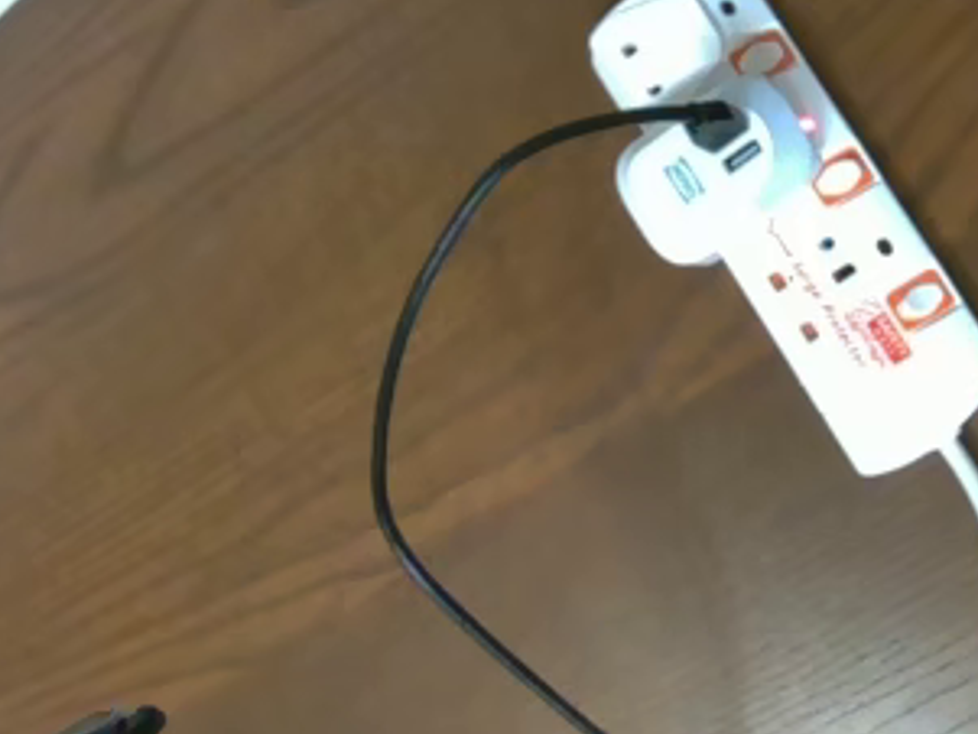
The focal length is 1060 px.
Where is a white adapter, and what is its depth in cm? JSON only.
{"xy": [755, 193], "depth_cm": 36.3}
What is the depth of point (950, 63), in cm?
39.6
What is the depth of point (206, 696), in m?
0.51
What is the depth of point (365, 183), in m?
0.47
